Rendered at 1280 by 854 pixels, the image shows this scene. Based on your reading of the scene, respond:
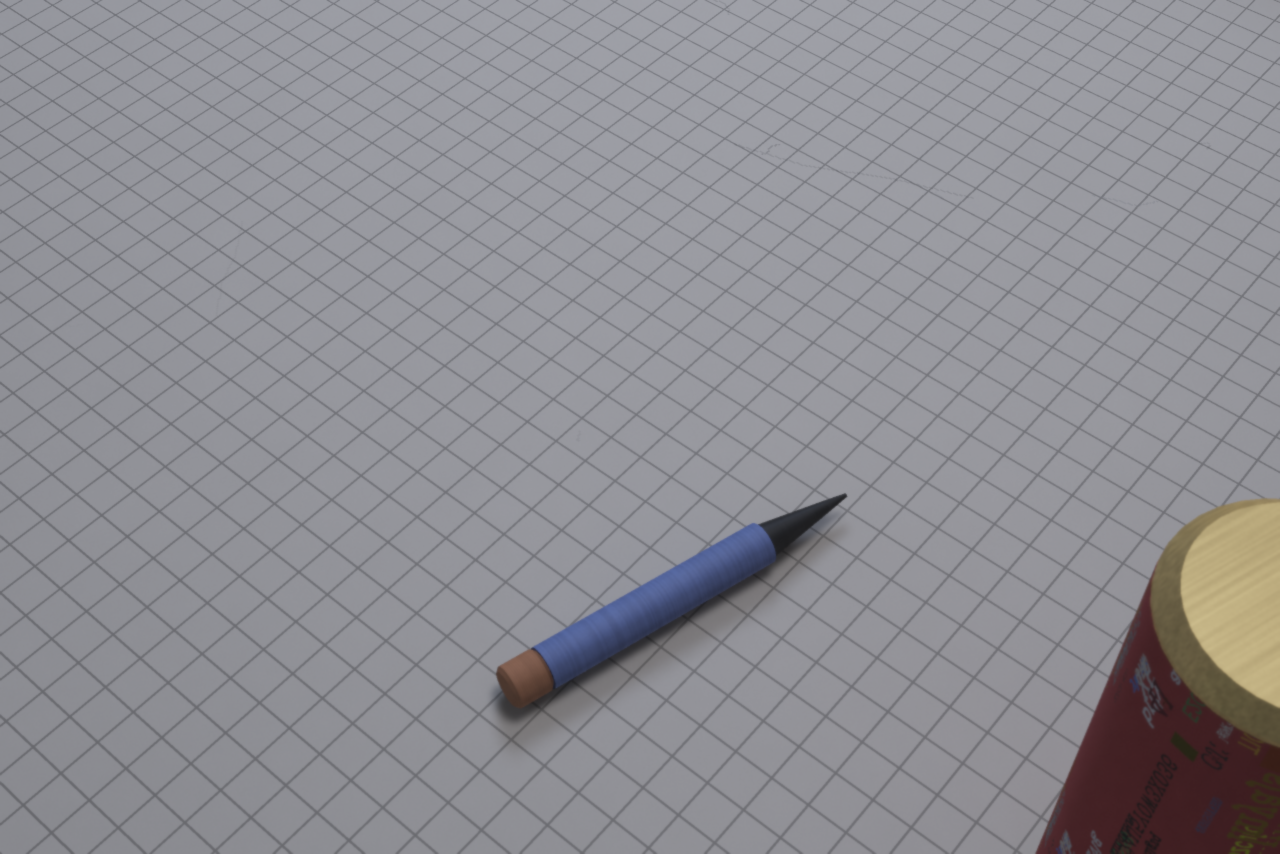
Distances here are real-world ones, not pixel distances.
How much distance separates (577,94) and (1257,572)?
351 millimetres

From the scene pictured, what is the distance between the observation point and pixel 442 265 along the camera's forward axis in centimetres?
52.5

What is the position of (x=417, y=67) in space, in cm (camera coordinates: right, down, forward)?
(-8.0, -12.9, 58.9)

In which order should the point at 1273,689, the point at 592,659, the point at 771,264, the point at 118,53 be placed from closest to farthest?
the point at 1273,689 → the point at 592,659 → the point at 771,264 → the point at 118,53

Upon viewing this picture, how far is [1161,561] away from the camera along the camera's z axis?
11.53 inches

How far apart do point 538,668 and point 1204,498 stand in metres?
0.196

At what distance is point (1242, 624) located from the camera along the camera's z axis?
0.280 m

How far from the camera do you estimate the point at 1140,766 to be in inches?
11.91

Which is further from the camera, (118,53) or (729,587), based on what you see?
(118,53)

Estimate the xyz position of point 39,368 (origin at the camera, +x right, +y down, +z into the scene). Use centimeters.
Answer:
(-18.2, -1.8, 49.8)

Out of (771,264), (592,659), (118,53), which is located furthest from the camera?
(118,53)

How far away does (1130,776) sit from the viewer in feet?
1.008

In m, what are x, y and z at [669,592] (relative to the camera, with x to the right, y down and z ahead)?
(0.008, 0.043, 0.431)

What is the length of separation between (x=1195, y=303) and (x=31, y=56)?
0.414 metres

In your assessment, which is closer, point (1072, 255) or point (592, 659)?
point (592, 659)

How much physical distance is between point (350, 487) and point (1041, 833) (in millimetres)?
210

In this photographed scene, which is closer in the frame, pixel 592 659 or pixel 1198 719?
pixel 1198 719

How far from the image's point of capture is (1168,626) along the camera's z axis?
0.283 metres

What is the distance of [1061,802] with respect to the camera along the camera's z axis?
0.353 metres

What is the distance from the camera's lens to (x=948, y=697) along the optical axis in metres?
0.424

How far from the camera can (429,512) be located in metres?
0.463

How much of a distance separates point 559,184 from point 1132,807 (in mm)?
308

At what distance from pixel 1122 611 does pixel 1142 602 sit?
5.91 inches
